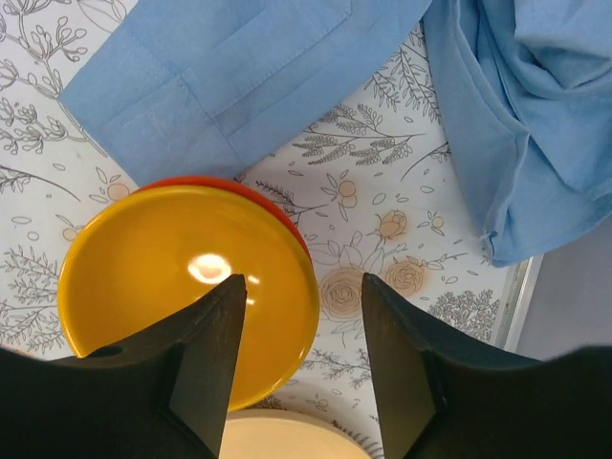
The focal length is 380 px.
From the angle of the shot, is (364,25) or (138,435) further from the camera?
(364,25)

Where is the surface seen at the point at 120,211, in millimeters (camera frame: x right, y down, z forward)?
(-74, -9, 149)

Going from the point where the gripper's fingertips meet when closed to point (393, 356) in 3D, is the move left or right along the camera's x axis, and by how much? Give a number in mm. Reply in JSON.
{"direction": "right", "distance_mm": 23}

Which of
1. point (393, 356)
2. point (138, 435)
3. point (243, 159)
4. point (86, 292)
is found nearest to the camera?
point (138, 435)

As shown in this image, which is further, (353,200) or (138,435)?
(353,200)

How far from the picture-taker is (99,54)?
0.653 ft

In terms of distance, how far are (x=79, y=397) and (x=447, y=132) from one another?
8.63 inches

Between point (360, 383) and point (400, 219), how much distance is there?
12.9 centimetres

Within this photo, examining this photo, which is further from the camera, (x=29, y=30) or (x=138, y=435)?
(x=29, y=30)

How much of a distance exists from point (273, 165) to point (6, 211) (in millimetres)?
164

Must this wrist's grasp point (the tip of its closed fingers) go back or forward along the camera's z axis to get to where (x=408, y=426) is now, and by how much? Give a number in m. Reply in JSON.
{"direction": "back", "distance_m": 0.071}

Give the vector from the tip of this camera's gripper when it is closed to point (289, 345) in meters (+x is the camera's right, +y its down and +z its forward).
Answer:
(-0.007, 0.035, 0.031)

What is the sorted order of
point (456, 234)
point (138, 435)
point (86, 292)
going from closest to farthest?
point (138, 435), point (86, 292), point (456, 234)

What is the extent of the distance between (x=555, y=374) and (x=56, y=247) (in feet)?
0.88

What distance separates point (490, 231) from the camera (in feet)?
0.58

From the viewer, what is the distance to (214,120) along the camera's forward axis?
0.21 m

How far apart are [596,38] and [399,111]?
3.67 inches

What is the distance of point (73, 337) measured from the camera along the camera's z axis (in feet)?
0.53

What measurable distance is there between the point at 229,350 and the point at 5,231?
0.20m

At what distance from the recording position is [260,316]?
198 millimetres

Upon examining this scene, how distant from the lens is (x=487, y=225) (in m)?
0.18

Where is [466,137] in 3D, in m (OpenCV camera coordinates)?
(0.086, -0.052, 0.201)

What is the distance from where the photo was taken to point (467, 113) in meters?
0.19

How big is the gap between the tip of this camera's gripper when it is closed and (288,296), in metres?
0.04

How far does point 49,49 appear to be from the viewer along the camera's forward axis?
19.9 cm

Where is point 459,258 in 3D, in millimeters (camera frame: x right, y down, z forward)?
(103, 17, 252)

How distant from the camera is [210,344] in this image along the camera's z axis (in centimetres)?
9.4
